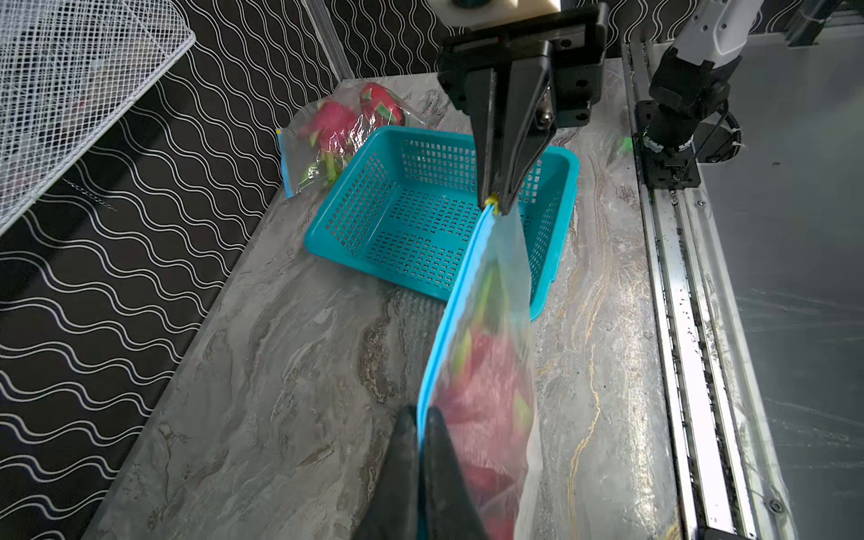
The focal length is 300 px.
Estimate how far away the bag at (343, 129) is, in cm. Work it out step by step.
Actual span: about 27.4 cm
Endpoints: (281, 170), (396, 95)
Span in pixels = sqrt((396 - 281)^2 + (170 - 95)^2) = 137 px
Distance = focal length * actual span / span in pixels = 300 * 27.4 / 137 = 60.0 cm
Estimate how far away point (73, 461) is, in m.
0.42
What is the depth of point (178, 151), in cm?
51.7
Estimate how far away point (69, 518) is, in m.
0.42
